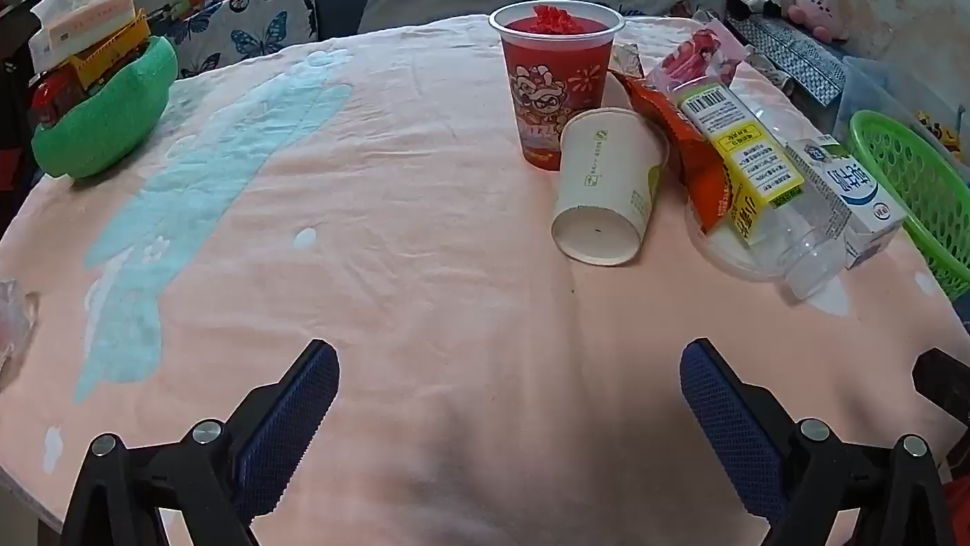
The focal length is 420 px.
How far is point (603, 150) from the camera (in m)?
0.241
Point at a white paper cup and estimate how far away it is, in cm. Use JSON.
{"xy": [611, 155], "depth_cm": 23.8}
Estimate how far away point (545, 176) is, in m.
0.314
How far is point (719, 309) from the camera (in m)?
0.225
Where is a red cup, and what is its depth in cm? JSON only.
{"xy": [558, 74], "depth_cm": 25.2}
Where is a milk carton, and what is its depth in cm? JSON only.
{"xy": [867, 213], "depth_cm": 21.9}
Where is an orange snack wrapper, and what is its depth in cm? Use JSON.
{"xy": [706, 183], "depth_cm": 25.0}
